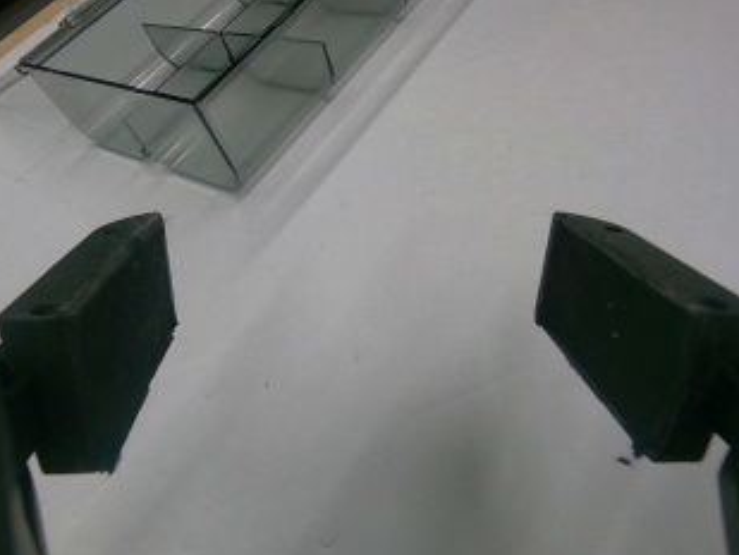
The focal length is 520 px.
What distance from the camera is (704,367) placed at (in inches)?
2.94

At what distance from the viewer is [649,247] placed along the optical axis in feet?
0.300

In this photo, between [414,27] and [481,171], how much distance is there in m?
0.106

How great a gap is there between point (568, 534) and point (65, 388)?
102 millimetres

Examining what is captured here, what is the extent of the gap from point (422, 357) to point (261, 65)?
0.372 feet

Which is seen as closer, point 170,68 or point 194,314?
point 194,314

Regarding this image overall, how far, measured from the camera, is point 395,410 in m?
0.136

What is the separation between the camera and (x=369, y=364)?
14.5cm

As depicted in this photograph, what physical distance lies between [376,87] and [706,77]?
11.9 centimetres

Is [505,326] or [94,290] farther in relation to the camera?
[505,326]

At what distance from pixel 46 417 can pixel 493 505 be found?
93 millimetres

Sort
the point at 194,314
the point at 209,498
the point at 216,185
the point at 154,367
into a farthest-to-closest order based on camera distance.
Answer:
the point at 216,185, the point at 194,314, the point at 209,498, the point at 154,367

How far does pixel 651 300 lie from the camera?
8.0 centimetres

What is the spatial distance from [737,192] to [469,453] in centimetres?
10.8

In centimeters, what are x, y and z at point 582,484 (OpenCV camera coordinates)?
(4.7, 4.5, 11.7)

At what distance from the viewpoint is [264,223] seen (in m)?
0.188

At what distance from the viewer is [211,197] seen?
0.204 m

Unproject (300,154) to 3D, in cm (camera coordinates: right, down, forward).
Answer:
(-2.8, -4.9, 20.8)

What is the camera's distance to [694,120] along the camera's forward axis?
17.5 centimetres

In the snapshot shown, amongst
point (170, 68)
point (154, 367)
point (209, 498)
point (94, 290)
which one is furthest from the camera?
point (170, 68)

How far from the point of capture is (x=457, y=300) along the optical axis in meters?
0.152

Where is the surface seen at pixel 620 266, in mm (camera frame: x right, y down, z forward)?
(40, -2, 87)

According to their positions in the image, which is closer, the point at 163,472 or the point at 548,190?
the point at 163,472
